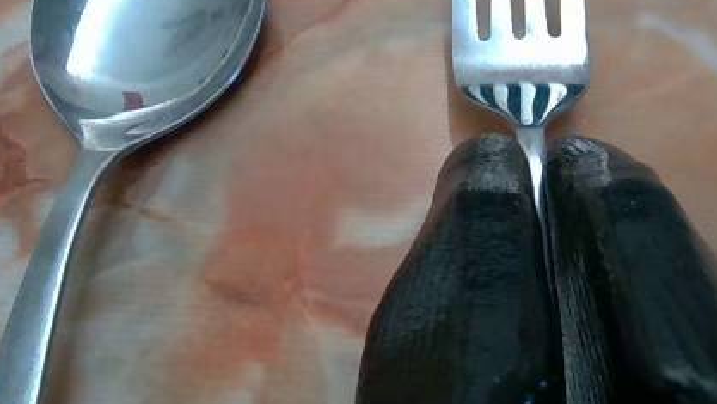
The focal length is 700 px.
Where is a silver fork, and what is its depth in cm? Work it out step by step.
Location: (525, 78)
Endpoints: (453, 44), (585, 34)
Apparent size = √((585 - 453)² + (44 - 34)²) = 132 px
Actual size ≈ 2.4 cm
Depth = focal length × actual size / apparent size = 700 × 2.4 / 132 = 12.7 cm
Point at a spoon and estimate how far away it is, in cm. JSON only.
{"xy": [147, 12], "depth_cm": 13.9}
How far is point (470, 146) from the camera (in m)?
0.09
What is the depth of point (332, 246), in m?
0.11
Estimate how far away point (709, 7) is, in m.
0.14
